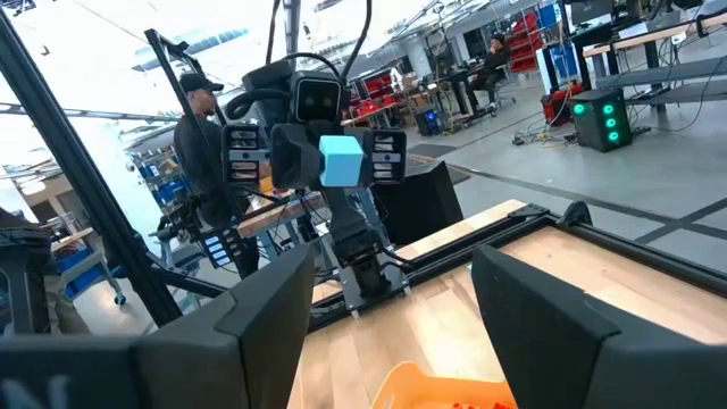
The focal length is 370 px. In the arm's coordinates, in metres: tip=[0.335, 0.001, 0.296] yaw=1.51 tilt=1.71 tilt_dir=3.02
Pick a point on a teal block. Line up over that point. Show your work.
Teal block: at (339, 147)
Spot straight below the gripper: below the image
Error right in the image ≈ -0.020 m
Error up in the image ≈ 0.211 m
Image right, in the arm's axes = (cos(yaw), sin(yaw)) = (cos(1.51), sin(1.51)) = (0.061, 0.998)
Image up, in the arm's axes = (-sin(yaw), cos(yaw)) = (-0.998, 0.061)
Move = error right × image right + error up × image up = -0.020 × (0.061, 0.998) + 0.211 × (-0.998, 0.061) = (-0.212, -0.007) m
New position = tip + move = (0.335, 0.001) + (-0.212, -0.007) = (0.123, -0.006) m
Length of the move = √((-0.212)² + (-0.007)²) = 0.212 m
Already lined up (within 0.02 m)? 0.212 ≥ 0.02, so no
